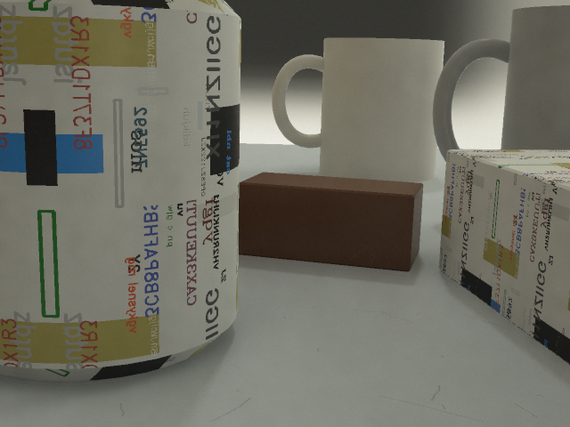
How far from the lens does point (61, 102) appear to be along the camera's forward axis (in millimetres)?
172

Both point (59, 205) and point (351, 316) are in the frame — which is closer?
point (59, 205)

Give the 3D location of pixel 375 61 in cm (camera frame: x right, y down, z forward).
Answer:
(6.1, -10.2, 50.3)

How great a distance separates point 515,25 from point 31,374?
0.286 metres

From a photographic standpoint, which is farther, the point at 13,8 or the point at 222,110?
the point at 222,110

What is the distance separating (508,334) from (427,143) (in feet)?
1.002

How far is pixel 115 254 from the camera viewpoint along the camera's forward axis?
183 millimetres

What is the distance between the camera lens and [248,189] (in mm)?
312

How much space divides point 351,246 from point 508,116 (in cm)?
12.8

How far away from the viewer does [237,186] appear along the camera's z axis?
8.51 inches

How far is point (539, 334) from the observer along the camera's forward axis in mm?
226

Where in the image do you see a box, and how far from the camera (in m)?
(330, 220), 0.305 m

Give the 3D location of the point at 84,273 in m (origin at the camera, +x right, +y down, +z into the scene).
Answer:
(-0.049, 0.015, 0.181)

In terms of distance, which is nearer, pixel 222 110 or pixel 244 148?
pixel 222 110

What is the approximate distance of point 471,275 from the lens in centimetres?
27.3

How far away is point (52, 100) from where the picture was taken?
17.2 centimetres

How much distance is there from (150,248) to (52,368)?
0.038 m

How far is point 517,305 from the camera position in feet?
0.784
